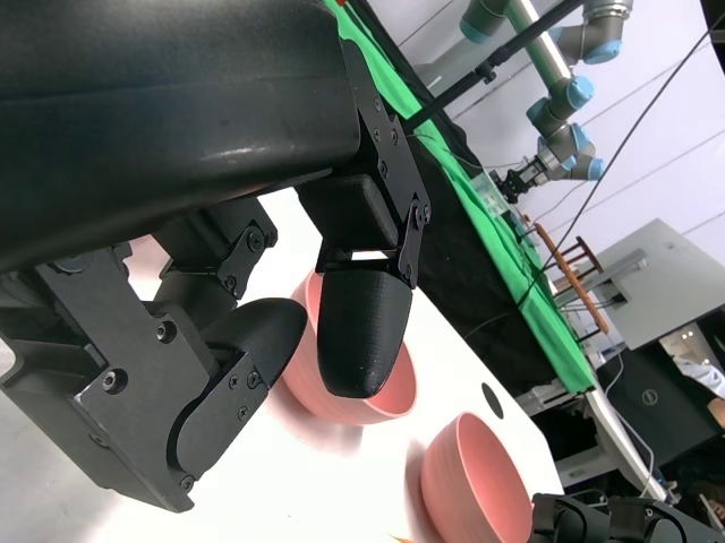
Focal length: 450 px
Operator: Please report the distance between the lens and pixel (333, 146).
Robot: 86mm
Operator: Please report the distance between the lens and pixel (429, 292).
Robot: 1045mm
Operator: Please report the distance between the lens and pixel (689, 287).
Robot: 1407mm
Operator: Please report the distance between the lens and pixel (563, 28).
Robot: 1624mm
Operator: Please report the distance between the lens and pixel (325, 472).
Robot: 293mm
